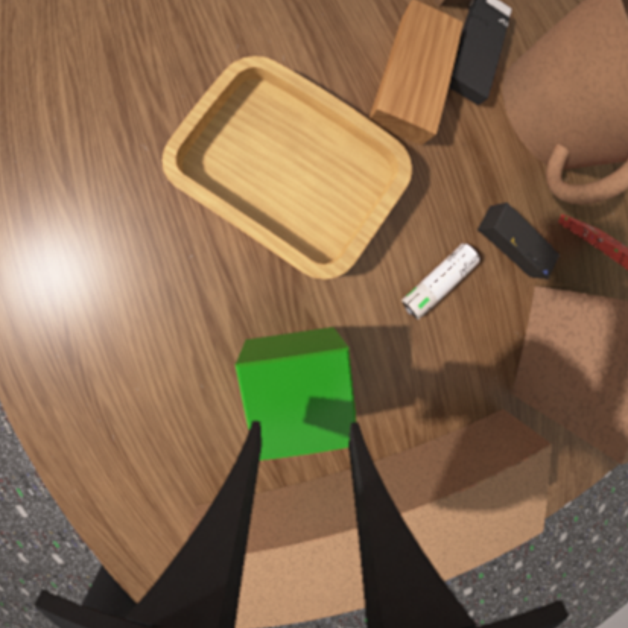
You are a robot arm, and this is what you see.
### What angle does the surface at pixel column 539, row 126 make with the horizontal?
86°

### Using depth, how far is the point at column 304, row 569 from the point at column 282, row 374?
5 inches

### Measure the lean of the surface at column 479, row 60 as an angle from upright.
90°

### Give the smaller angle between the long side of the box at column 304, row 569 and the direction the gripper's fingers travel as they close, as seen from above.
17°

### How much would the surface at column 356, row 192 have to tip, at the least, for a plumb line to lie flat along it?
90°

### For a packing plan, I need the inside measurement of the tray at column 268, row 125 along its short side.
3 inches

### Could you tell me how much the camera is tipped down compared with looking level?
79°

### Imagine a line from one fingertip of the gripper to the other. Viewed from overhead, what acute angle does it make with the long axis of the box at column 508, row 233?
32°

